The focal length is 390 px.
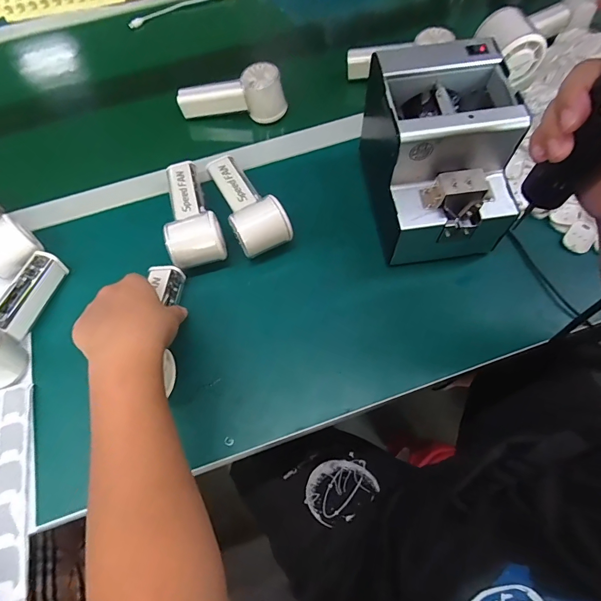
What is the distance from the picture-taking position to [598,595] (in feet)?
0.622

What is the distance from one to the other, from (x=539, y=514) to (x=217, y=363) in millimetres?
317

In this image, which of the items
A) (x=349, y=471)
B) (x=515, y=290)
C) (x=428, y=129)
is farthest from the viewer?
(x=349, y=471)

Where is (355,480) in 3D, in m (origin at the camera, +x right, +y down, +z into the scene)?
(0.071, 0.232, 0.507)

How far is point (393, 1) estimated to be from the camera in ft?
2.602

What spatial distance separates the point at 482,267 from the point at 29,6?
0.869 m

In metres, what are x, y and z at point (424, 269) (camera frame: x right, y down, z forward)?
(0.146, -0.036, 0.463)

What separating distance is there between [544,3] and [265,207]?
0.527 metres

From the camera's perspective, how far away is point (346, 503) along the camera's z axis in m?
0.485

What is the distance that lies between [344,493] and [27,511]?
1.109ft

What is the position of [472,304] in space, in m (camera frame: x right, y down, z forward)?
(0.199, 0.004, 0.456)

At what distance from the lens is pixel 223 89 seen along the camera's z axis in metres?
0.542

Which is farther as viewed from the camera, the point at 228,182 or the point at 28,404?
the point at 228,182

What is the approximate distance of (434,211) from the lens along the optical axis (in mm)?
397

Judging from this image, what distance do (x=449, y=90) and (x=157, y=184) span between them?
0.362 metres

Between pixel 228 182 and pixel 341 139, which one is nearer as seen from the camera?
pixel 228 182

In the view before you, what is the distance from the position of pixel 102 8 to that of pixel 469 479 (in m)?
0.918

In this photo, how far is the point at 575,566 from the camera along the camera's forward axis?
208 mm

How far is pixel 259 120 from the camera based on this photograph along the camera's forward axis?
578mm

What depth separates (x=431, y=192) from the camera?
39.9 cm

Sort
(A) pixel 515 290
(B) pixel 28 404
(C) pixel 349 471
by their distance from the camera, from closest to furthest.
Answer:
(B) pixel 28 404
(A) pixel 515 290
(C) pixel 349 471

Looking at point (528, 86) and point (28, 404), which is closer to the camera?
point (28, 404)

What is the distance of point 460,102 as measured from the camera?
16.59 inches
